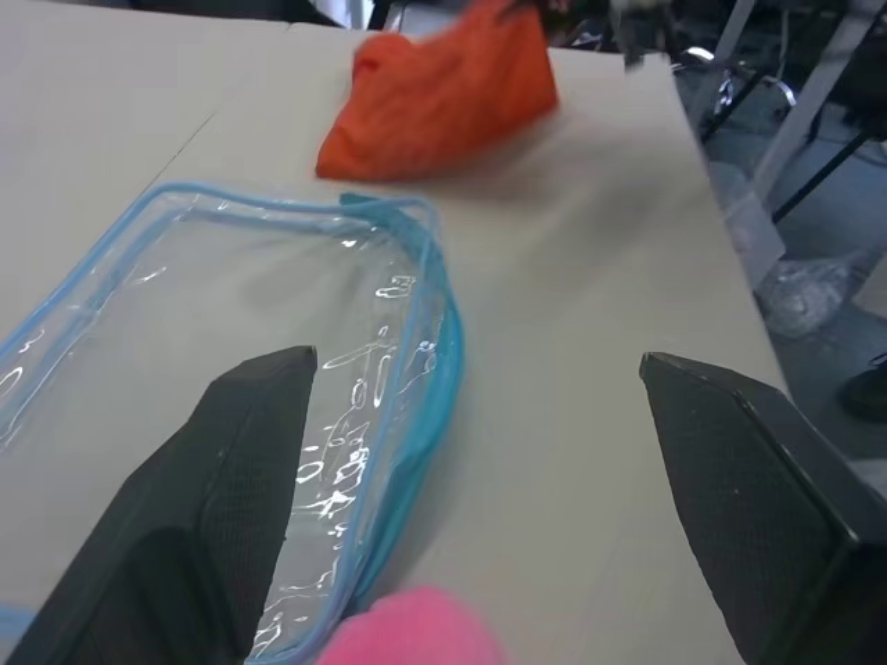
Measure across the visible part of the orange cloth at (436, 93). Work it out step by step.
True size ≈ 16.1 cm
Endpoints: (330, 130), (547, 55)
Size in the image = √((547 − 330)² + (130 − 55)²) = 230 px
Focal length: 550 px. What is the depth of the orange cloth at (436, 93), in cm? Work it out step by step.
Distance = focal length × true size / size in the image = 550 × 16.1 / 230 = 38.5 cm
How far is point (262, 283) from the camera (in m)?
0.30
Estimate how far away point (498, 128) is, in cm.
39.0
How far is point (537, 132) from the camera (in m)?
0.42
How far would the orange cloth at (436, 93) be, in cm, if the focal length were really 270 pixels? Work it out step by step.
Distance = focal length × true size / size in the image = 270 × 16.1 / 230 = 18.9 cm
